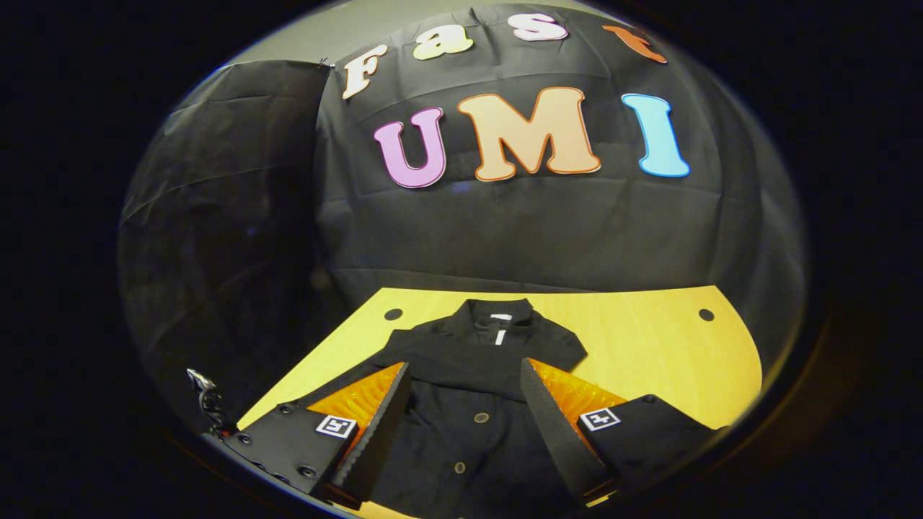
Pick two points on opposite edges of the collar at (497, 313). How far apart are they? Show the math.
Physical span ~ 18.9 cm
Endpoints: (447, 318), (533, 310)
Span in the image = sqrt((533 - 447)**2 + (318 - 310)**2) = 86 px
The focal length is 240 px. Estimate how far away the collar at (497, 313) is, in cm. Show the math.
Depth = focal length * physical span / span in the image = 240 * 18.9 / 86 = 52.7 cm
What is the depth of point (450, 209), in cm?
73.3
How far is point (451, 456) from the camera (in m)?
0.219
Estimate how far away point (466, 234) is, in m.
0.749
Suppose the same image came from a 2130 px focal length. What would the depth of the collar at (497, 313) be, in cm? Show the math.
Depth = focal length * physical span / span in the image = 2130 * 18.9 / 86 = 468.1 cm
